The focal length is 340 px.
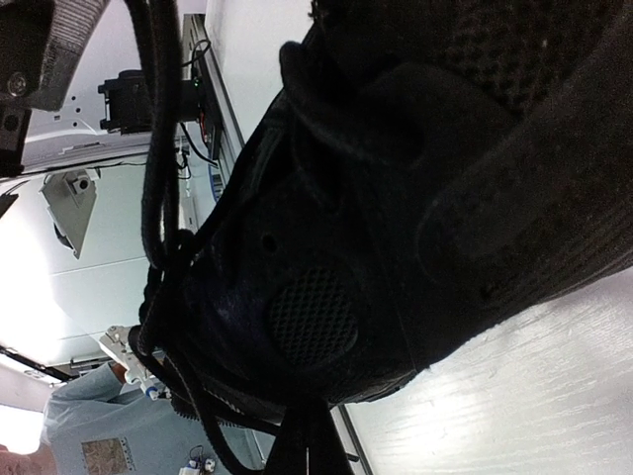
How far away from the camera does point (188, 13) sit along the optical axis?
19.06 inches

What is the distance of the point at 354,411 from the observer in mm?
225

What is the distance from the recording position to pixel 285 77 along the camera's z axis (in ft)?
0.165

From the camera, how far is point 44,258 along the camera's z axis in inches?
59.75

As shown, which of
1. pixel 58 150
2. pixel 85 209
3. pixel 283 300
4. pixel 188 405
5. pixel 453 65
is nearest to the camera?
pixel 453 65

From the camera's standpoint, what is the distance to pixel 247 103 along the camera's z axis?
1.074ft

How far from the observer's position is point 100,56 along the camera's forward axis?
0.485m

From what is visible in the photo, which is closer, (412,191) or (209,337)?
(412,191)

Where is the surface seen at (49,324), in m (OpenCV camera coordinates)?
(-1.997, 0.660, 2.047)

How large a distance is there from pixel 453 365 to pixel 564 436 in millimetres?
58

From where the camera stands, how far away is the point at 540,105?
0.090 feet

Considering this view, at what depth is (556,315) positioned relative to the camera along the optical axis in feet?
0.277

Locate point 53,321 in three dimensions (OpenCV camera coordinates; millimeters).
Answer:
(-1940, 628, 2039)

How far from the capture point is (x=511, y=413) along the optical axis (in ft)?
0.334

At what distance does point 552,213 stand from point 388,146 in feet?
0.071

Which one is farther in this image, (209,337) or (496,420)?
(496,420)

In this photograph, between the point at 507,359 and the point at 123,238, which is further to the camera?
the point at 123,238

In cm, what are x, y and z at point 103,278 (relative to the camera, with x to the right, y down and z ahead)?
(-126.1, 24.6, 182.2)

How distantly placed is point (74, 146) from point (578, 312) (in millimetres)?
837

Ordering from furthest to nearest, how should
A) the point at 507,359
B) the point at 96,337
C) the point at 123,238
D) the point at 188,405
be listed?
the point at 96,337 → the point at 123,238 → the point at 188,405 → the point at 507,359

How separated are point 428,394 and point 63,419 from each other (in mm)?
1060

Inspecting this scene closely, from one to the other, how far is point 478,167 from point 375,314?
31mm

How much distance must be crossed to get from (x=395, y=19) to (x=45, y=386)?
13.890 feet
